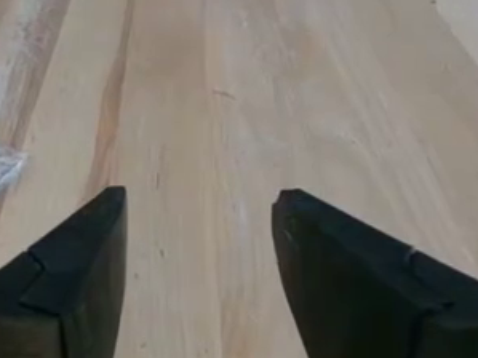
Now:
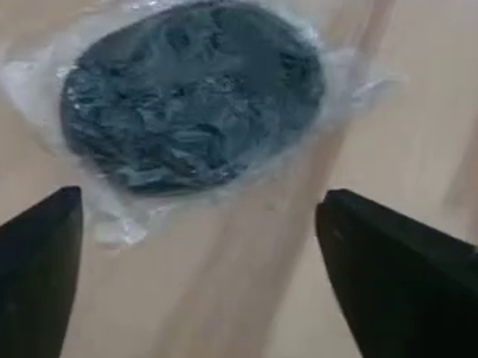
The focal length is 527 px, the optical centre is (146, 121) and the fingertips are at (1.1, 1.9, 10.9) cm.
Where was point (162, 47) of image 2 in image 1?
out of view
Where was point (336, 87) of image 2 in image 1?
out of view
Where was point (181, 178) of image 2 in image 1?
out of view
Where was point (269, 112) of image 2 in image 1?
out of view
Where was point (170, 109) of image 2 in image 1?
out of view
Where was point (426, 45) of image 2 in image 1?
[56, 125]
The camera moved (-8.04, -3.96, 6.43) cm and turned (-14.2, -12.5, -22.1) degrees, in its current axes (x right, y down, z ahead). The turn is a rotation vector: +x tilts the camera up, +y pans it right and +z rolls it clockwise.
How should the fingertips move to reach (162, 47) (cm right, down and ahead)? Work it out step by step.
Same point in image 1: out of view, so can't triangulate
Depth by eye ≈ 19.7 cm
Right of the camera = (x - centre x) * depth / focal length = (162 - 146) * 19.7 / 527 = 0.6 cm
Down from the camera = (y - centre y) * depth / focal length = (47 - 121) * 19.7 / 527 = -2.8 cm
Offset = (right, down, depth) - fingertips = (0.6, -2.8, 19.7) - (1.1, 1.9, 10.9) = (-0.5, -4.7, 8.8) cm
Would the fingertips close on that exact spot? no
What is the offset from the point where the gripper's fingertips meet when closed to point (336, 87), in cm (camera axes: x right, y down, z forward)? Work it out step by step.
Same point in image 1: out of view, so can't triangulate
Depth by eye ≈ 19.0 cm
Right of the camera = (x - centre x) * depth / focal length = (336 - 146) * 19.0 / 527 = 6.9 cm
Down from the camera = (y - centre y) * depth / focal length = (87 - 121) * 19.0 / 527 = -1.2 cm
Offset = (right, down, depth) - fingertips = (6.9, -1.2, 19.0) - (1.1, 1.9, 10.9) = (5.8, -3.1, 8.1) cm
Would the fingertips close on that exact spot? no
